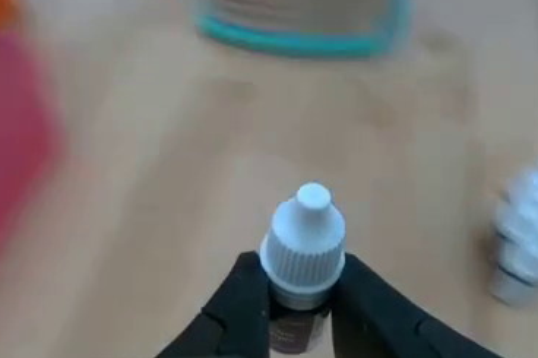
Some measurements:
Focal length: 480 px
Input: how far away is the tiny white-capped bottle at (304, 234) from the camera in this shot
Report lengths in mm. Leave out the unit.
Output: 84
